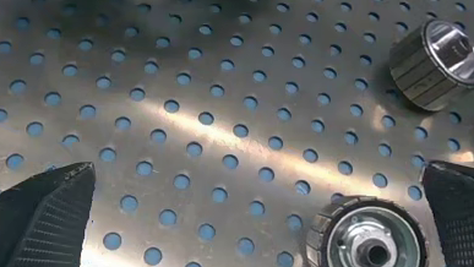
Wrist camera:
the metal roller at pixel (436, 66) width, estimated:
39 mm
